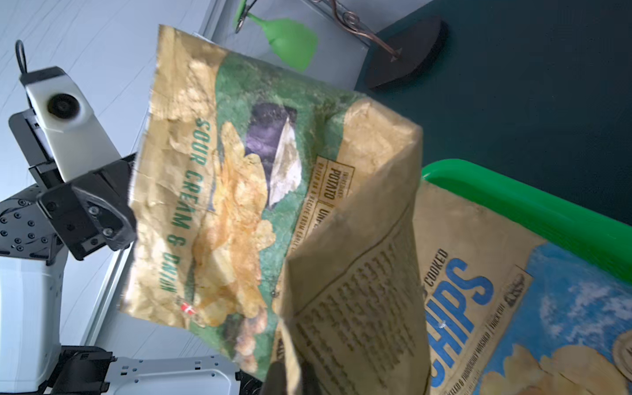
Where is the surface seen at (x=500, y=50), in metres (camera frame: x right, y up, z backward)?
(0.270, 0.203, -0.483)

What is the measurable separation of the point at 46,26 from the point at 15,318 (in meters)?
0.570

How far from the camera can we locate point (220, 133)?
4.64 inches

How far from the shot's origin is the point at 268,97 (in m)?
0.114

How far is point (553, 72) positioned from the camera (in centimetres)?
40.3

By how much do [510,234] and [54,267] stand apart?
0.478 m

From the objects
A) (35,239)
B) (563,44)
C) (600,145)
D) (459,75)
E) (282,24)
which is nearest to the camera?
(35,239)

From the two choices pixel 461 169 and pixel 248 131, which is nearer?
pixel 248 131

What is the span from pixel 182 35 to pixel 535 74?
45.9cm

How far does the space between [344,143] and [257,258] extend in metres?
0.054

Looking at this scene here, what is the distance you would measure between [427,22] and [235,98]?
64.6 centimetres

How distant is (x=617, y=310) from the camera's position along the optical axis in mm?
186

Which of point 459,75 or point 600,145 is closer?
point 600,145

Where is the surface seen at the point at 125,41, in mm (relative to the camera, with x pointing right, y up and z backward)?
(-423, 321, -627)

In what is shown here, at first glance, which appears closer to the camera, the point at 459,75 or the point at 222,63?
the point at 222,63

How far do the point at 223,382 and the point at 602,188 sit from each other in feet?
1.686

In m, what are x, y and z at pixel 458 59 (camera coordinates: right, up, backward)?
(0.240, 0.219, -0.549)

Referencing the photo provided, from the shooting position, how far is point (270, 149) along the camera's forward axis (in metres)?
0.115

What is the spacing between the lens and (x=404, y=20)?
755mm

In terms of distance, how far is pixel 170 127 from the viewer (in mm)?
120

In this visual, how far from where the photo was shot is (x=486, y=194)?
0.307m

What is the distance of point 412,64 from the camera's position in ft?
2.056

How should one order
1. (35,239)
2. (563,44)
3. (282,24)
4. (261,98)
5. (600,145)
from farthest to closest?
(282,24) → (563,44) → (600,145) → (35,239) → (261,98)
